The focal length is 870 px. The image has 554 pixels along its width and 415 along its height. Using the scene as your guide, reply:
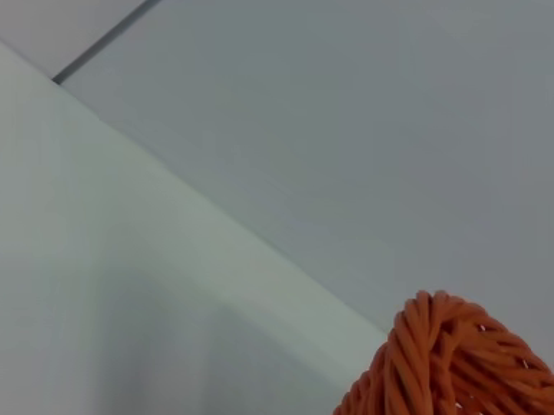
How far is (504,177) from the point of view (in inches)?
18.13

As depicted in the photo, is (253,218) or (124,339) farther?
(253,218)

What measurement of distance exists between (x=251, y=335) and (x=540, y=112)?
0.170 m

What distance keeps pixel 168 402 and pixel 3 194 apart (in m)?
0.105

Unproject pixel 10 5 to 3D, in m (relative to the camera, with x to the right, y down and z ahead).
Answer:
(-0.114, -0.087, 0.371)

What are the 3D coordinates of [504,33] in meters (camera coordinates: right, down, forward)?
(0.094, -0.072, 0.381)

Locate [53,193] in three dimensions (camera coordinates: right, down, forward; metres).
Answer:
(-0.092, -0.006, 0.357)

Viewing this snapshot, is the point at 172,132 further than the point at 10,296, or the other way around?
the point at 172,132

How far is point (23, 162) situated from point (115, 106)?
77mm

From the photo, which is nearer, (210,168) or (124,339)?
(124,339)

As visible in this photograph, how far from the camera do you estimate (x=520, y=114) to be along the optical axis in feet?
1.379

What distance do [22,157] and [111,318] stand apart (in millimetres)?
75

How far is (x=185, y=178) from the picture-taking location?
1.509 feet

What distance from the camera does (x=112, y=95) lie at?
0.411m

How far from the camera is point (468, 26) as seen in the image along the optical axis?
0.379 m

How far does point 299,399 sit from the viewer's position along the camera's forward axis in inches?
16.95

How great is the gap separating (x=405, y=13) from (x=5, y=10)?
170mm

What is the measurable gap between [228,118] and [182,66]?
1.57 inches

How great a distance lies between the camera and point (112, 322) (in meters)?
0.344

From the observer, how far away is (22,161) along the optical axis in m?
0.350

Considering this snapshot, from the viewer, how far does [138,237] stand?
1.294 feet
